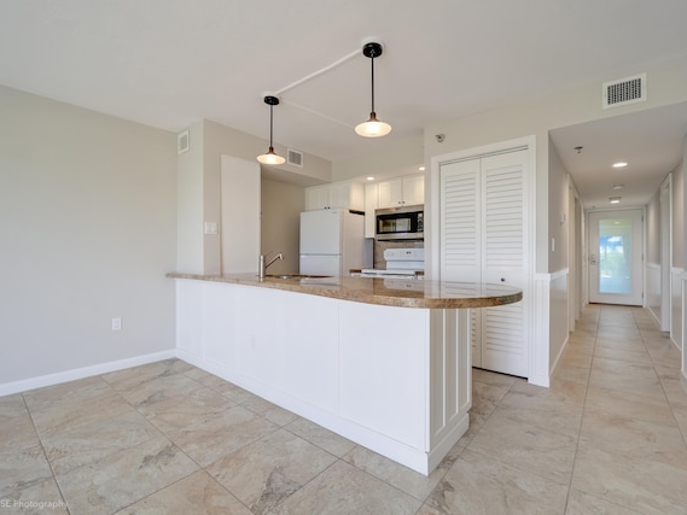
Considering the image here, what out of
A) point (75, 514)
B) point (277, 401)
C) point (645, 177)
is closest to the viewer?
point (75, 514)

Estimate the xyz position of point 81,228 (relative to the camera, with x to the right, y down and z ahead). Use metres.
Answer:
(-2.42, -0.27, 3.17)

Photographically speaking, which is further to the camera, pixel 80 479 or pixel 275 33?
pixel 275 33

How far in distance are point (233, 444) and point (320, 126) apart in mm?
2993

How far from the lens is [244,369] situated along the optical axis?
278 centimetres

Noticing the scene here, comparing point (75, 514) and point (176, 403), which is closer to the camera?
point (75, 514)

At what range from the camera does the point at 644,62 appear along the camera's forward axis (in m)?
2.18

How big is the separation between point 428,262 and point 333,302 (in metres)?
1.70

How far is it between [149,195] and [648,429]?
15.2 feet

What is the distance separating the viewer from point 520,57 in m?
2.19

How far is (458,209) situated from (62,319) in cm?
382

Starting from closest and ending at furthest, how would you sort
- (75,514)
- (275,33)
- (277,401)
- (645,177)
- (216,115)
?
(75,514) → (275,33) → (277,401) → (216,115) → (645,177)

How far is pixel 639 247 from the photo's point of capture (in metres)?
6.81

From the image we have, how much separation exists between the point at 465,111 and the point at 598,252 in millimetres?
6645

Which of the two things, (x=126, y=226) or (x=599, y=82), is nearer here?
(x=599, y=82)

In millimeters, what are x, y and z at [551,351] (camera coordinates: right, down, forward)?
(1878, 850, 2843)

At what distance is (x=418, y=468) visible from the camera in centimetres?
164

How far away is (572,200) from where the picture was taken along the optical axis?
463 cm

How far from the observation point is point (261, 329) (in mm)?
2576

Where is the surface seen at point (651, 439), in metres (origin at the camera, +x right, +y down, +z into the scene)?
(1.85, 1.09, 1.86)

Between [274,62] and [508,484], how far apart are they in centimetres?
294

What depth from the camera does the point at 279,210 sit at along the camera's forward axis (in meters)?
4.93

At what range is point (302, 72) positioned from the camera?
98.6 inches
